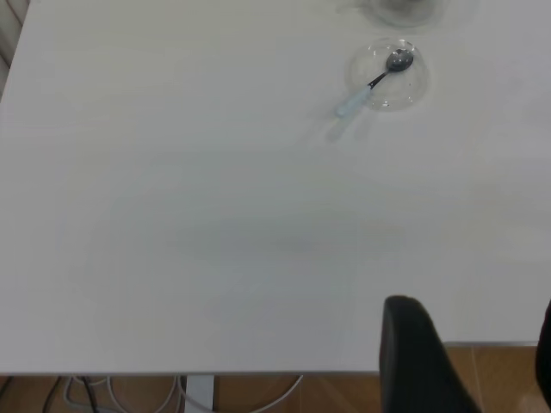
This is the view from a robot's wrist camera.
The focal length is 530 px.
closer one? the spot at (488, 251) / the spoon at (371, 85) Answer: The spot at (488, 251).
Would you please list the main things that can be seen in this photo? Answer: There is a white table, a spoon with a light blue handle, a small clear dish, part of another object at the top edge, some cables below the table, a brown floor and dark gripper fingers.
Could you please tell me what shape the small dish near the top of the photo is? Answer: The small dish is round.
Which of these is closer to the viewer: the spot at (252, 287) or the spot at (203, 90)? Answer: The spot at (252, 287).
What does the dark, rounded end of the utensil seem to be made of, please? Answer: Shiny metal
